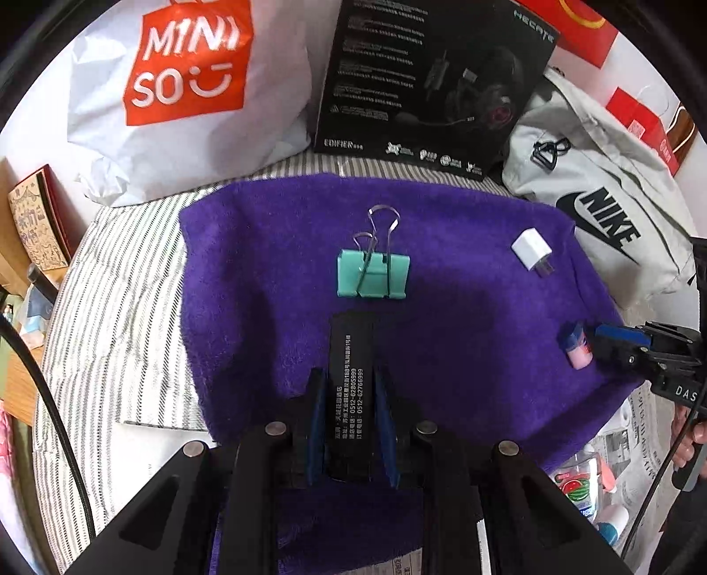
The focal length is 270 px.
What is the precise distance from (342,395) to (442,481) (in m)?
0.06

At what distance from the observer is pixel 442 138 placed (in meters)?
0.23

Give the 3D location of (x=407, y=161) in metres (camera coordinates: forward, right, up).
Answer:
(0.260, 0.063, 0.158)

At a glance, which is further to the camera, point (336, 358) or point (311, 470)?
point (336, 358)

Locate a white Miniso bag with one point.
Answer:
(186, 89)

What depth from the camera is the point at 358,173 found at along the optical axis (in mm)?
240

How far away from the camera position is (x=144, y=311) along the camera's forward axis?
137mm

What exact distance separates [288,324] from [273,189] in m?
0.09

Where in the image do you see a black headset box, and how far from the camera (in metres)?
(429,80), 0.174 metres

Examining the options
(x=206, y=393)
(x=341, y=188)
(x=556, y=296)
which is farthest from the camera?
(x=556, y=296)

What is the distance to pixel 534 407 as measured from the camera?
144mm

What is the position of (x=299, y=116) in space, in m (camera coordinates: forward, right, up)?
(0.201, -0.046, 0.174)

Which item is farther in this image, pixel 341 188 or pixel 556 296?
pixel 556 296

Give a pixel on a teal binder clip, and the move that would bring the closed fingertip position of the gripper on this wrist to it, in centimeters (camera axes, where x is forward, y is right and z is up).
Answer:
(374, 274), offset (2.6, 1.4, 5.3)

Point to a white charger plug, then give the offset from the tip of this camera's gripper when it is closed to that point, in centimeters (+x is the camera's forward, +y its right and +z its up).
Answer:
(533, 250), offset (6.5, 16.2, 8.4)

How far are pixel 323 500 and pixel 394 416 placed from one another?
2.46 inches

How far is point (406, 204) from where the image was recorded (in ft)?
0.61

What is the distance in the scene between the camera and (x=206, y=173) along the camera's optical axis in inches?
6.88

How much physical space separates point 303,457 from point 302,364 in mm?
70

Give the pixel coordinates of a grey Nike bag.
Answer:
(606,212)

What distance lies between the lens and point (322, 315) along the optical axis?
15.2cm

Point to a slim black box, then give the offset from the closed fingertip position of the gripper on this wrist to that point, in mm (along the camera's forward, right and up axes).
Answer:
[351,381], offset (-17, 1, 3)

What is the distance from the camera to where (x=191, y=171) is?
0.17m
